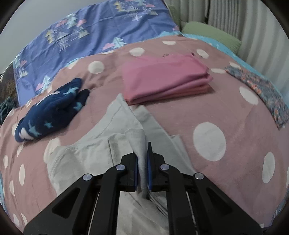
The surface at 62,97 has a depth from the camera of 22.1 cm.
The camera's distance to the bed at pixel 226,108 comes out to 18.4 cm.
The camera's distance to the grey garment at pixel 101,144 comes out to 15.8 cm.
Out of the surface at 101,35 and the surface at 110,103, the one further from the camera is the surface at 101,35.
In camera coordinates, the surface at 212,107 has a depth of 19.1 cm.
Judging by eye, the surface at 94,47 is 60.5 cm from the camera.
